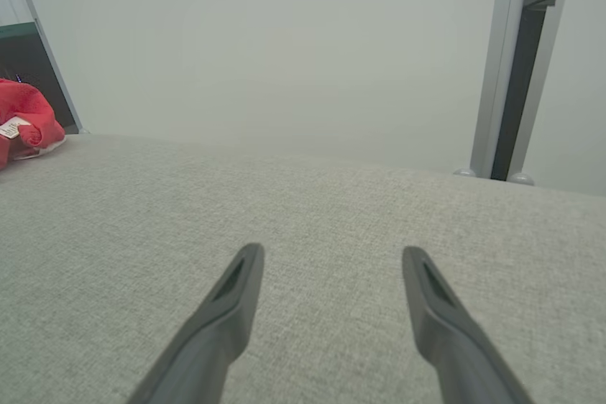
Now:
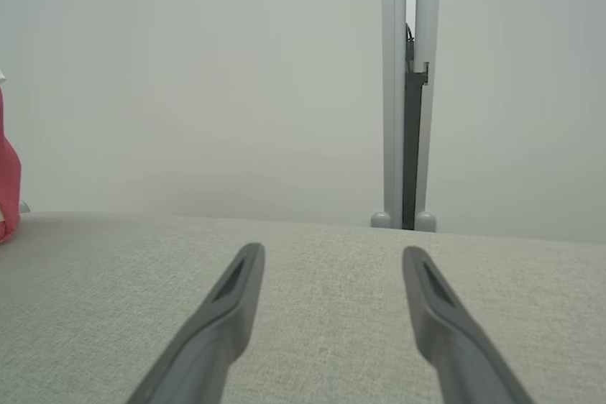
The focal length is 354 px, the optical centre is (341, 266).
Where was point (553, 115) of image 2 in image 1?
out of view
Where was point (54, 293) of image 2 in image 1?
[81, 212]
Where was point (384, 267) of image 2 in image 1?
[504, 221]
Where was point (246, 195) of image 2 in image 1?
[312, 137]
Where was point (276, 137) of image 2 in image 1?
[352, 68]
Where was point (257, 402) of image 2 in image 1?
[322, 398]
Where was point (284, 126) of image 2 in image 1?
[363, 55]
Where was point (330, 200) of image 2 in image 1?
[406, 149]
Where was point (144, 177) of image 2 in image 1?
[206, 112]
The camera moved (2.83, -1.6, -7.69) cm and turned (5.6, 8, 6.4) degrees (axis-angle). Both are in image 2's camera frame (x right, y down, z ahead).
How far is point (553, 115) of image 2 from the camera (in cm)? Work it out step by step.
Match in image 1: out of view, so can't triangulate
Depth by eye ≈ 55.6 cm
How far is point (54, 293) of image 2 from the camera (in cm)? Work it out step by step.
Match in image 1: (81, 212)
Lens distortion: small
With the camera's turn undone = (81, 212) rotated by (-5.6, -8, -6.4) degrees = (-5, 278)
Shift in x = -5 - 54 = -59 px
Pixels from centre = -5 - 341 = -346 px
Depth = (focal length × move right - pixels from centre × move ahead) / shift = (354 × 2.83 - (-346) × (-7.69)) / (-59) = (1001.82 - 2660.74) / (-59) = -1658.92 / (-59) = 28.1 cm
